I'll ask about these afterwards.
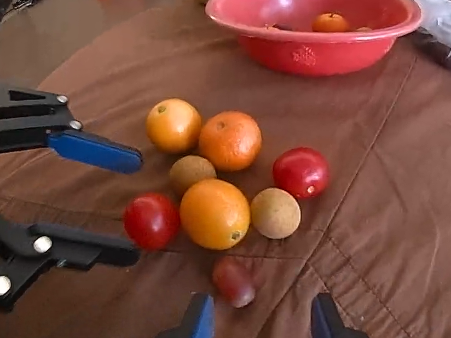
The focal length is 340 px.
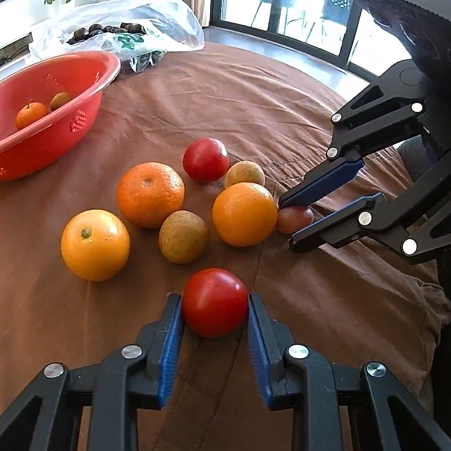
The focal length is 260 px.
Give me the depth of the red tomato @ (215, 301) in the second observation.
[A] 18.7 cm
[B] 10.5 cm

[B] 10.5 cm

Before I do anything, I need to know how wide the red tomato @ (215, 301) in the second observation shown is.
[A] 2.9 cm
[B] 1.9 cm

[A] 2.9 cm

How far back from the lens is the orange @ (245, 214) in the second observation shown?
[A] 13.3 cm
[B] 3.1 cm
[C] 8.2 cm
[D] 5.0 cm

[A] 13.3 cm

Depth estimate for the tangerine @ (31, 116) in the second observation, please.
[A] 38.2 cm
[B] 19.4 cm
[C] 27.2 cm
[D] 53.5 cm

[B] 19.4 cm

